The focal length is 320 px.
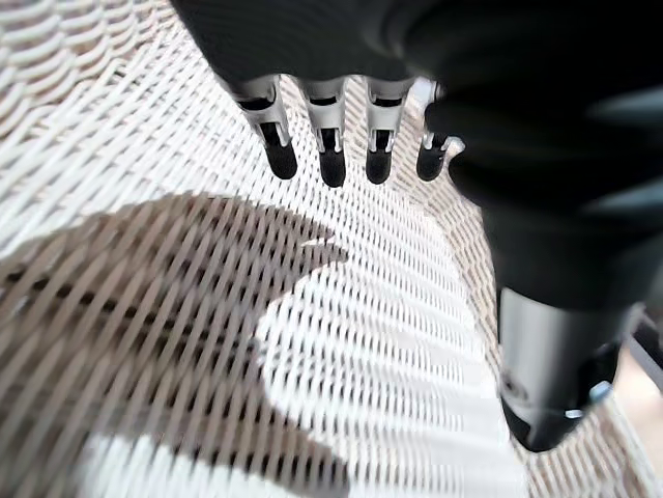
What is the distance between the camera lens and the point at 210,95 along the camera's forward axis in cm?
19.5

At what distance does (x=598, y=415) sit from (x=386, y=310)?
147 mm

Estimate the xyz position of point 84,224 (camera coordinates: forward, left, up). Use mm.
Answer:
(113, 88, 15)

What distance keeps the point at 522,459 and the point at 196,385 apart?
0.684 ft

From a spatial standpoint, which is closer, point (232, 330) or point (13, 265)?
point (13, 265)

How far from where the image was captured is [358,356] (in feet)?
0.545

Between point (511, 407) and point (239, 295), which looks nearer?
point (511, 407)

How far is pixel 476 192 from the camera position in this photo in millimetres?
59

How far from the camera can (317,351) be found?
0.497 feet

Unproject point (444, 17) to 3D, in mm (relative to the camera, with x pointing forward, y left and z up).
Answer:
(47, -15, 37)

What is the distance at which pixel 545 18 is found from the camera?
0.133ft

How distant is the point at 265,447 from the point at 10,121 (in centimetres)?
14.3

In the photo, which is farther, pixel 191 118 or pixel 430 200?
pixel 430 200

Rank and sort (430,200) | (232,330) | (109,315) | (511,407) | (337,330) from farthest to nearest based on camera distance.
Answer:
(430,200), (337,330), (232,330), (109,315), (511,407)

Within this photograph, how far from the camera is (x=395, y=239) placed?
261 mm

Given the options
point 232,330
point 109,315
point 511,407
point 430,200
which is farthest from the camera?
point 430,200

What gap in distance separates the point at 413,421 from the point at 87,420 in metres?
0.138

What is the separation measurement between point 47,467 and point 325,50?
11.8 cm

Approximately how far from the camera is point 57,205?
110 millimetres

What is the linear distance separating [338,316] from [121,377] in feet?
0.323

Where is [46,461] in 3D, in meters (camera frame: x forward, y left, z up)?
(0.080, 0.073, -0.048)

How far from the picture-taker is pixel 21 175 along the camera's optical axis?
107 millimetres

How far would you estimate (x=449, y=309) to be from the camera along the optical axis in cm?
25.8
